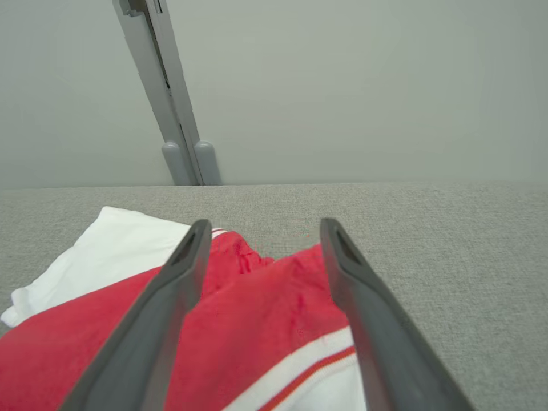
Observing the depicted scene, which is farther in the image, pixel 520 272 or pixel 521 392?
pixel 520 272

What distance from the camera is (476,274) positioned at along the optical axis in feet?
0.712

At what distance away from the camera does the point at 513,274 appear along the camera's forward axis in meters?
0.217

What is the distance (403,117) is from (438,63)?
102 mm

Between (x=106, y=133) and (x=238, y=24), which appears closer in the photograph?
(x=238, y=24)

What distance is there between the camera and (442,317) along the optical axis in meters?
0.193

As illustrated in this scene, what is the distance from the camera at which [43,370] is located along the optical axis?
14.2 centimetres

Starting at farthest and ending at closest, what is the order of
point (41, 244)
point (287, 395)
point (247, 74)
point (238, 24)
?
point (247, 74), point (238, 24), point (41, 244), point (287, 395)

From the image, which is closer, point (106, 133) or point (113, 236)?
point (113, 236)

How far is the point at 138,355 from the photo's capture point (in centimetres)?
5.9

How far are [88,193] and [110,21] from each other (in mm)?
299

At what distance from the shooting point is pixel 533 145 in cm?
58.1

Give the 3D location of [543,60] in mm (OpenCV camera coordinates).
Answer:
(437, -236, 460)

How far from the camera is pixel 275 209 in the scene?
275 millimetres

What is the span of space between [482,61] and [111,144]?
69.8 centimetres

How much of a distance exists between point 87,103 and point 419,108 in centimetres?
61.7

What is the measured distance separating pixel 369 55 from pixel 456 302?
398mm

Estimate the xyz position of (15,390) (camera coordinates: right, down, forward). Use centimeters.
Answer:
(-13.7, 9.9, 13.4)

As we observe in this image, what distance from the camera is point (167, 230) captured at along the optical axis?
248 mm

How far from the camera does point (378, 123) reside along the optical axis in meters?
0.542

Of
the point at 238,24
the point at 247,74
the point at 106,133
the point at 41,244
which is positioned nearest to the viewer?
the point at 41,244

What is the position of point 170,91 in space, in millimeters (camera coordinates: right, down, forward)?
(-187, -207, 496)

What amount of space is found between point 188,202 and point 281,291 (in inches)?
5.83
